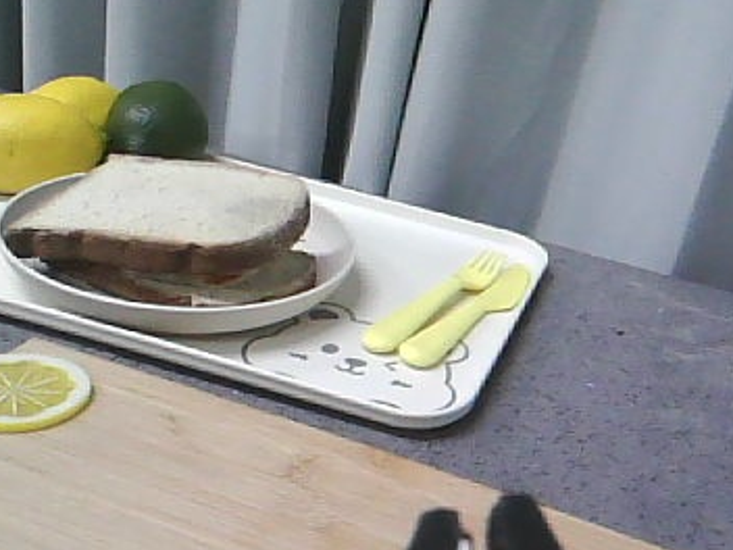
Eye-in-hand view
<question>Which one is more in the foreground, the spot at pixel (23, 86) or the spot at pixel (405, 276)?</question>
<answer>the spot at pixel (405, 276)</answer>
<question>I'd like the distance from the camera to the spot at pixel (286, 151). Say it as you would aloud.</question>
<answer>eighty centimetres</answer>
<question>Please estimate how far the spot at pixel (286, 151) lies from the spot at pixel (405, 276). Say it as you would aloud.</question>
<answer>twenty centimetres</answer>
<question>What distance separates the spot at pixel (117, 223) from the camera? Say it as you would aloud.</question>
<answer>fifty-five centimetres</answer>
<question>How far does the spot at pixel (55, 373) lie from the point of view of this shot? Say it as you would aloud.</question>
<answer>forty-seven centimetres</answer>
<question>In terms of distance to the camera, which is greater: the spot at pixel (461, 505) or the spot at pixel (546, 444)?</question>
<answer>the spot at pixel (546, 444)</answer>
<question>Work out how far the spot at pixel (546, 444) is from the spot at pixel (117, 223). Say it as you would aloud.</question>
<answer>twenty-five centimetres</answer>
